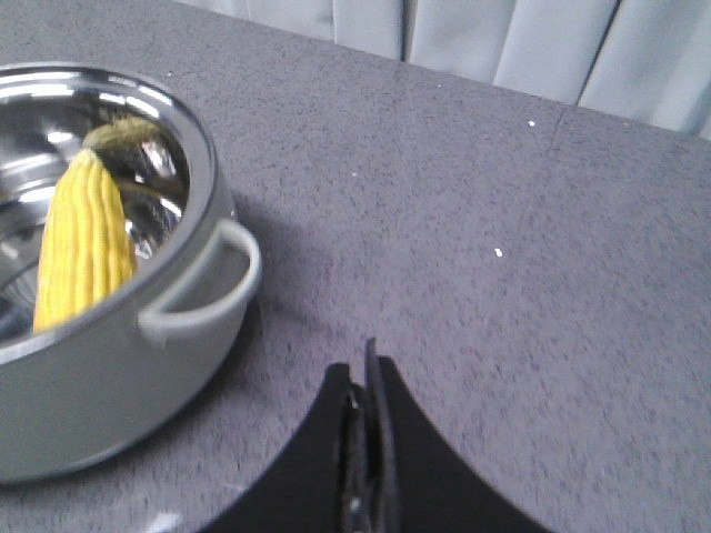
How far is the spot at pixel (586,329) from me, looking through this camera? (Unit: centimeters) 40.4
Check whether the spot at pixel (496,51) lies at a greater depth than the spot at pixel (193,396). Yes
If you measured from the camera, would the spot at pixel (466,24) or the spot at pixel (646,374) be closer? spot at pixel (646,374)
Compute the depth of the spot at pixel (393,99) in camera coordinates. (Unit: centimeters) 58.9
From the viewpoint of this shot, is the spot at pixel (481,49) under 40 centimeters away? No
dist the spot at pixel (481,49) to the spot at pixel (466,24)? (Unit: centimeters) 3.2
